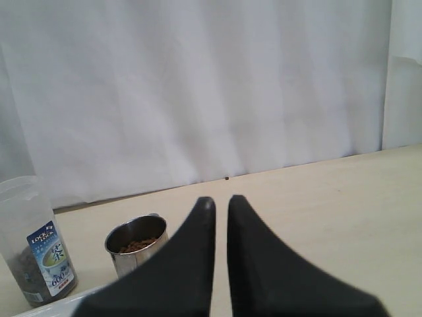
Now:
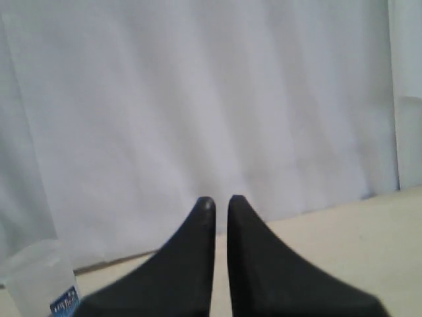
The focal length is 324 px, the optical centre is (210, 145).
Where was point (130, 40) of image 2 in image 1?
out of view
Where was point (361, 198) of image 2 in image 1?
[343, 155]
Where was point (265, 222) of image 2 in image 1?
[247, 173]
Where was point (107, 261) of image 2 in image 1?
[88, 202]
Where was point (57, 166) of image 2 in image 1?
[35, 103]
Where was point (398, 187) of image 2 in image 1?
[380, 147]
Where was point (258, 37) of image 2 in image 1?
out of view
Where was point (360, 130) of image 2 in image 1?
[351, 88]
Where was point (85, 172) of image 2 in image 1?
[65, 111]
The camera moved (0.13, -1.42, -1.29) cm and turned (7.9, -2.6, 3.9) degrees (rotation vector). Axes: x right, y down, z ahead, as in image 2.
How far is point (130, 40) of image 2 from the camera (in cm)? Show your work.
Match in image 1: out of view, so can't triangulate
Depth ≈ 62.3 cm
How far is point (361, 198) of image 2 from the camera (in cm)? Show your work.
Match in image 1: (343, 155)
Lens distortion: small
Corrected for the turn = (343, 155) rotated by (-7.9, 2.6, -3.9) degrees = (364, 191)
Parallax in y = 191 - 198 = -7 px, too small to triangulate
Depth ≈ 70.7 cm
